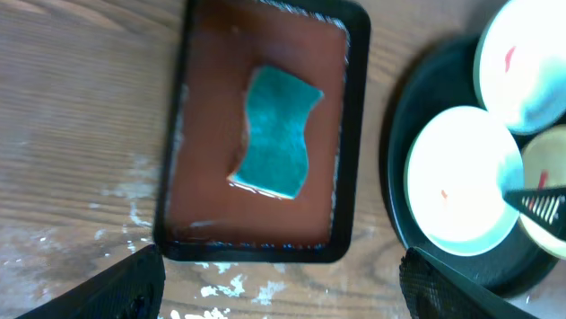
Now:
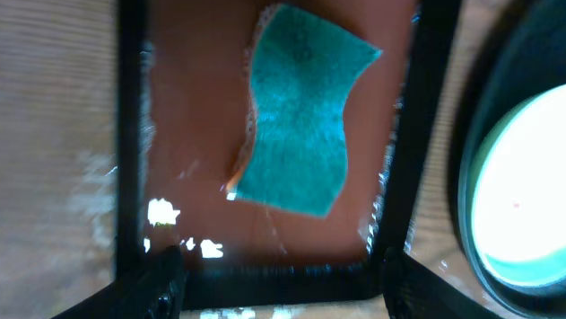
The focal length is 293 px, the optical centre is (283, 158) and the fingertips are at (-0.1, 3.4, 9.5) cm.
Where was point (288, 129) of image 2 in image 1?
[269, 137]
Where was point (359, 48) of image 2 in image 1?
[311, 90]
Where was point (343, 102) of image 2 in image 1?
[303, 124]
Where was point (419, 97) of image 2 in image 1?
[351, 124]
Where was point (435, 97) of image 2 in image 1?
[359, 124]
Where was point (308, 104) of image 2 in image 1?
[281, 122]
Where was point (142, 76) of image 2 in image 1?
[179, 105]
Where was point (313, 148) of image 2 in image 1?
[285, 150]
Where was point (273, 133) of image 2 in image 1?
[259, 140]
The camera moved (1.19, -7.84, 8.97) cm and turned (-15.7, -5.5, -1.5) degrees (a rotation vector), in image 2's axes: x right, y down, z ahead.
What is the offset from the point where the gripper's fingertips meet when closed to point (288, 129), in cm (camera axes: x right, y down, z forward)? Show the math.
Match in image 1: (269, 137)
Lens distortion: small
Corrected for the turn = (269, 137) rotated by (15.7, 5.5, 1.5) degrees = (299, 52)
Parallax in y = 52 - 129 = -77 px
Pixels from centre = 52 - 158 = -106 px
Depth = (focal length · move down - pixels from centre · move ahead) / parallax = (293 · (-7.84) - (-106) · 8.97) / (-77) = (-2297.12 - (-950.82)) / (-77) = -1346.3 / (-77) = 17.5 cm
Right of the camera = (x - centre x) · depth / focal length = (288 - 283) · 17.5 / 293 = 0.3 cm
Down from the camera = (y - centre y) · depth / focal length = (129 - 158) · 17.5 / 293 = -1.7 cm
Offset = (right, down, depth) - fingertips = (0.3, -1.7, 17.5) - (-0.1, 3.4, 9.5) = (0.4, -5.1, 8.0) cm
Between the fingers? no
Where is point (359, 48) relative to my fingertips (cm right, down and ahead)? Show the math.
Match in image 1: (311, 90)
Lens distortion: small
Corrected for the turn = (311, 90) rotated by (15.7, 5.5, 1.5) degrees = (348, -3)
Parallax in y = -3 - 48 = -51 px
Pixels from centre = -3 - 158 = -161 px
Depth = (focal length · move down - pixels from centre · move ahead) / parallax = (293 · (-7.84) - (-161) · 8.97) / (-51) = (-2297.12 - (-1444.17)) / (-51) = -852.95 / (-51) = 16.7 cm
Right of the camera = (x - centre x) · depth / focal length = (359 - 283) · 16.7 / 293 = 4.3 cm
Down from the camera = (y - centre y) · depth / focal length = (48 - 158) · 16.7 / 293 = -6.3 cm
Offset = (right, down, depth) - fingertips = (4.3, -6.3, 16.7) - (-0.1, 3.4, 9.5) = (4.4, -9.7, 7.2) cm
Between the fingers? no
